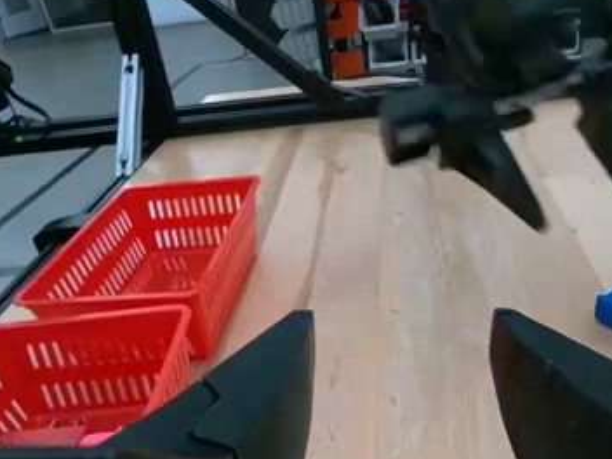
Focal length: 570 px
[INFO] distance the surface at 485,51 to the surface at 265,80: 3158 millimeters
[INFO] distance the surface at 4,310 to the surface at 576,9: 434 millimeters
[INFO] distance the surface at 512,171 to the surface at 571,273: 99 millimeters
[INFO] further back: the surface at 571,273 or the surface at 4,310: The surface at 4,310
